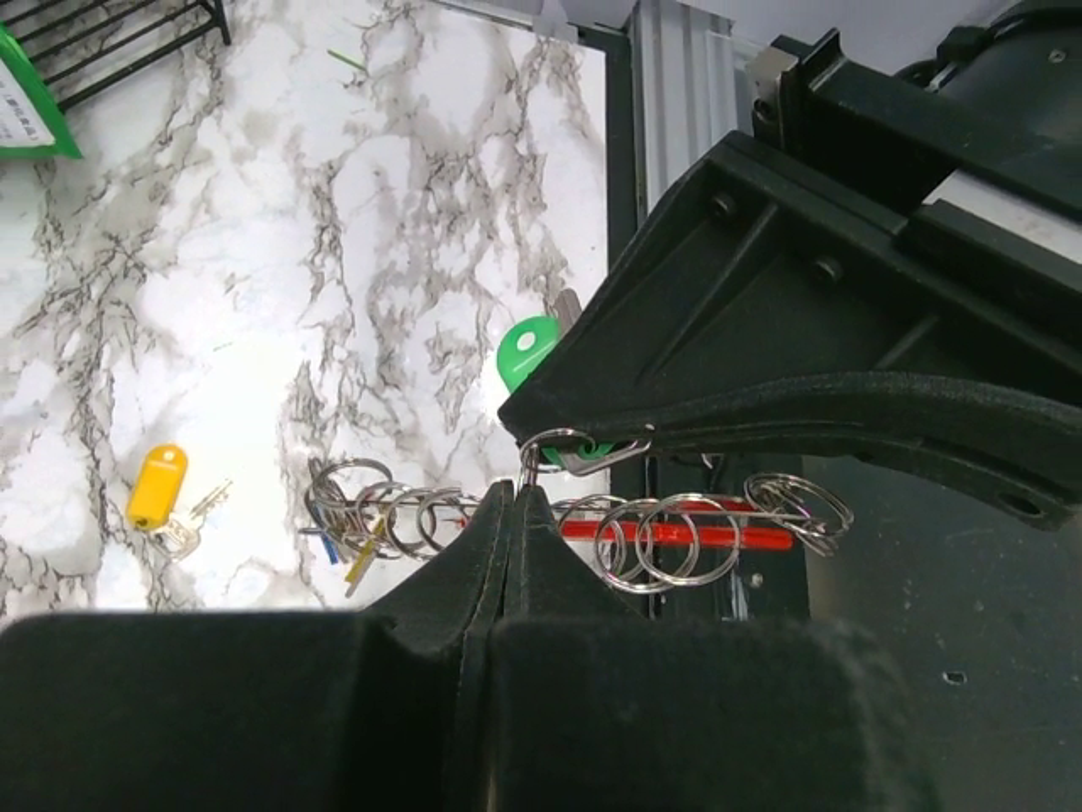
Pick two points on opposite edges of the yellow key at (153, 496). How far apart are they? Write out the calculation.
Physical span ~ 4.9 cm
Opposite edges: (142, 530), (170, 445)
Span in pixels = sqrt((170 - 142)**2 + (530 - 445)**2) = 89 px
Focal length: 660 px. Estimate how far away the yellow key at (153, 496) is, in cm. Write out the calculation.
Depth = focal length * physical span / span in pixels = 660 * 4.9 / 89 = 36.3 cm
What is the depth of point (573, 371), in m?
0.16
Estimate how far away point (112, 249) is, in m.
0.39
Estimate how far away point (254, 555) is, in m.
0.38
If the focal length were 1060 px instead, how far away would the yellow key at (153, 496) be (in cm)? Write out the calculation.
Depth = focal length * physical span / span in pixels = 1060 * 4.9 / 89 = 58.4 cm
